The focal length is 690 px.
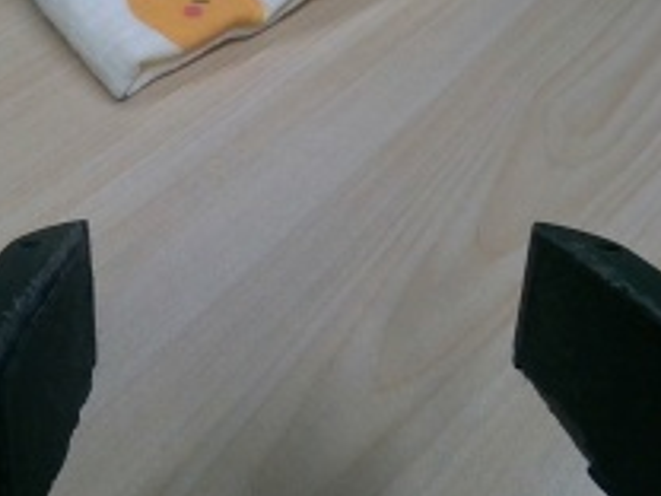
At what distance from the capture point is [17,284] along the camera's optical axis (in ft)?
0.250

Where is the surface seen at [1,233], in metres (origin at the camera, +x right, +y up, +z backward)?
(-0.075, 0.003, -0.150)

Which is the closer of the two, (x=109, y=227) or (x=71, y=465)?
(x=71, y=465)

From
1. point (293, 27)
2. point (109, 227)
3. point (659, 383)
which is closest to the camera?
point (659, 383)

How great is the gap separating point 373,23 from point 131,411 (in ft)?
0.435

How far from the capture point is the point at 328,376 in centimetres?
14.5

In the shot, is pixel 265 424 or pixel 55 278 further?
pixel 265 424

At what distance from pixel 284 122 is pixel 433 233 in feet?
0.159

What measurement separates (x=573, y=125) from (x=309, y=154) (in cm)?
7.4

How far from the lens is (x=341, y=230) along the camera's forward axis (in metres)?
0.165

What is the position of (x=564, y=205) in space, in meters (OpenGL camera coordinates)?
(0.057, 0.011, -0.179)

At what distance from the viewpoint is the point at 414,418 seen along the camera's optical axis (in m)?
0.144

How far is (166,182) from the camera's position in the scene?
165mm

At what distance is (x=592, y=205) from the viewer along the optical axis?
18.0 centimetres

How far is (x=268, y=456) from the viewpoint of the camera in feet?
0.441

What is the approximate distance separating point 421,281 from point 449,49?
80 millimetres

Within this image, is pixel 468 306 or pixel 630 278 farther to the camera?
pixel 468 306

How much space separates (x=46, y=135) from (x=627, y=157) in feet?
0.497

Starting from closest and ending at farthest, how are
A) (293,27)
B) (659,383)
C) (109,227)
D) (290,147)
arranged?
(659,383), (109,227), (290,147), (293,27)

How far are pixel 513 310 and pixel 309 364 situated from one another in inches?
1.90

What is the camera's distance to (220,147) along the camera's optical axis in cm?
17.3

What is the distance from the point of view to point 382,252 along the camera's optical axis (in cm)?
16.4

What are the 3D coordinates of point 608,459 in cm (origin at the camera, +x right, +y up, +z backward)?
(3.2, -2.5, -8.6)
